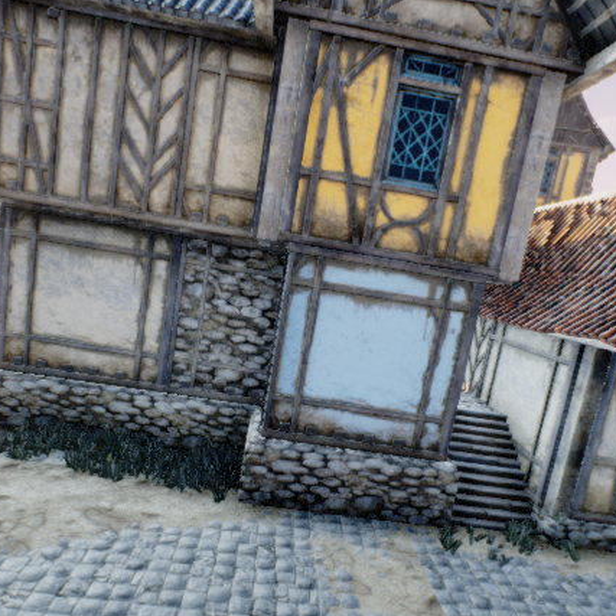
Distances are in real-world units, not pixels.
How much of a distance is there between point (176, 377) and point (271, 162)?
423 cm

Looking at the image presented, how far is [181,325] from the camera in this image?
27.6 ft

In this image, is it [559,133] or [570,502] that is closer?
[570,502]

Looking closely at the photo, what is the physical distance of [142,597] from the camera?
463cm

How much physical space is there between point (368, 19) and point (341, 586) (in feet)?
24.3

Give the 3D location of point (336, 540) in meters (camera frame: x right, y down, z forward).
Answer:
(0.41, 3.30, 6.29)

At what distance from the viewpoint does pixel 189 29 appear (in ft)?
24.2

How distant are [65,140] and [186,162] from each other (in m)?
1.91

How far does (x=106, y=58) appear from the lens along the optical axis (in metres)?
7.39

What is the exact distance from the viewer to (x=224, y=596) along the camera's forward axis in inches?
191

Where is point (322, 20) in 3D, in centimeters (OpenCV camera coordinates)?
(19, -388, 661)

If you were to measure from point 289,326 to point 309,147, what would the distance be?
2.60m

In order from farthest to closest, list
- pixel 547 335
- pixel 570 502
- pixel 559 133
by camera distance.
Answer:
pixel 559 133
pixel 547 335
pixel 570 502

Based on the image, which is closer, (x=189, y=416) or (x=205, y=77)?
(x=205, y=77)

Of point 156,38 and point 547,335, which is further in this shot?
point 547,335

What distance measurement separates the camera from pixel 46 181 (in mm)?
7479

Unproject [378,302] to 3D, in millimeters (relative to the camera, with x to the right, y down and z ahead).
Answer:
(1064, -60, 7018)

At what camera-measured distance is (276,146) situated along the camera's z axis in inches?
268

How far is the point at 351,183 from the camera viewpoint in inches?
271

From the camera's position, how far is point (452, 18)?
6772 millimetres

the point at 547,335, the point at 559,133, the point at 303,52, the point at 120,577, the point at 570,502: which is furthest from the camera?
the point at 559,133

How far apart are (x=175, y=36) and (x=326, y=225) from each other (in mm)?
3788

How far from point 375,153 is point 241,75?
253 centimetres
